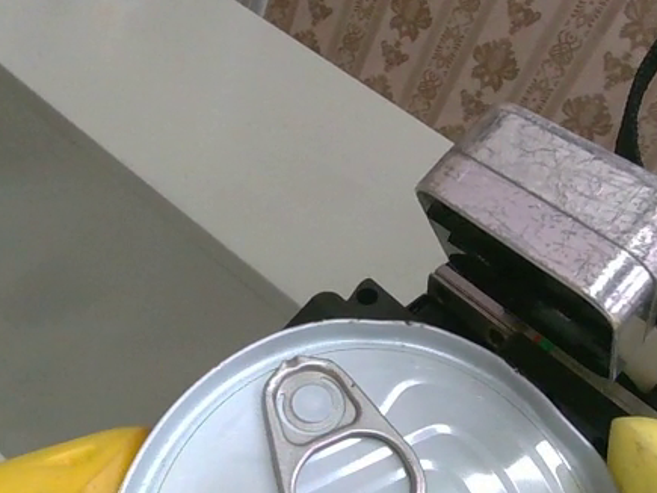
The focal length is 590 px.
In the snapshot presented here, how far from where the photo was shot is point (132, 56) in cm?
33.5

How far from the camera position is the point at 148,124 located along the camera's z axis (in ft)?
0.96

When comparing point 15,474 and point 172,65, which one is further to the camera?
point 172,65

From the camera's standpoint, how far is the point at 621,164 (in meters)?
0.09

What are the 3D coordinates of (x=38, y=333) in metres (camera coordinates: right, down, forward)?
(-0.178, 0.053, 0.374)

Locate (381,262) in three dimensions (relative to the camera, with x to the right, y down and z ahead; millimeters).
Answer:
(25, 7, 271)

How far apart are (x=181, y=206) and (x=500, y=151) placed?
0.18 meters

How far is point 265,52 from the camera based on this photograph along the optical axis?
1.316ft

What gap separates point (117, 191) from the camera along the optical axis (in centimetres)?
27.4

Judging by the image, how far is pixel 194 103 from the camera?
32.1cm

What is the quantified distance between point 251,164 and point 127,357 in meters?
0.12

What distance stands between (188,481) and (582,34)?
75.9cm

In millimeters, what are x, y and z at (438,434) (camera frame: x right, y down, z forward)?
(17, 29, 90)

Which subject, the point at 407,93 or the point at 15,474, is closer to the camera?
the point at 15,474

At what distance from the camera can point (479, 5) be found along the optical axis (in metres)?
0.76

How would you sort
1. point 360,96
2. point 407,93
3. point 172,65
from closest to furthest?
point 172,65 < point 360,96 < point 407,93

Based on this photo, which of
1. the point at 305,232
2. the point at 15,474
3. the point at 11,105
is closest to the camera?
the point at 15,474

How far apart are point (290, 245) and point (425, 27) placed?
0.65 m

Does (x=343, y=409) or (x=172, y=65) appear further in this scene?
(x=172, y=65)

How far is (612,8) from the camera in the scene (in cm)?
67.0

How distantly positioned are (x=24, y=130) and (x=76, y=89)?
1.31 inches

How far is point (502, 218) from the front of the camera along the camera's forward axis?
89 millimetres

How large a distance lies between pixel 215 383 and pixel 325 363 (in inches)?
0.69
